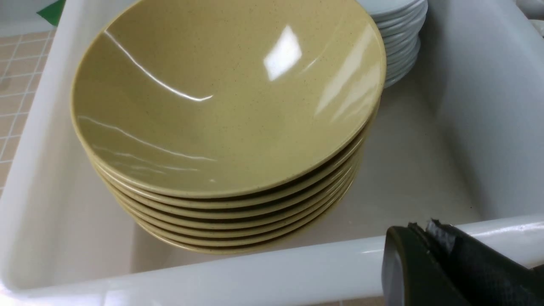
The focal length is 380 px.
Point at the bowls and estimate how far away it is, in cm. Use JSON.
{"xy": [229, 110], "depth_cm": 36.0}
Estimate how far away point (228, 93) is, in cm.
36.2
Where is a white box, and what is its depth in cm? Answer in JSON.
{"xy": [255, 276], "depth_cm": 21.4}
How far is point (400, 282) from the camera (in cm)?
9.4
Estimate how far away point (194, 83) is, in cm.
35.5
